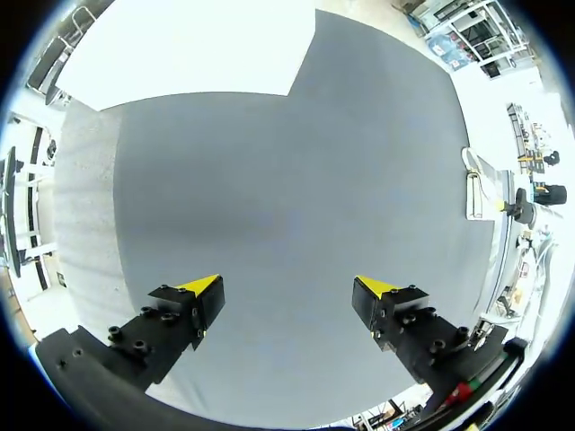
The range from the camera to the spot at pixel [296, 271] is 281mm.
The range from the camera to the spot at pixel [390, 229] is 310mm.
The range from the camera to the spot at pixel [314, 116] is 270mm.
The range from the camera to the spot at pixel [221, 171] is 251mm.
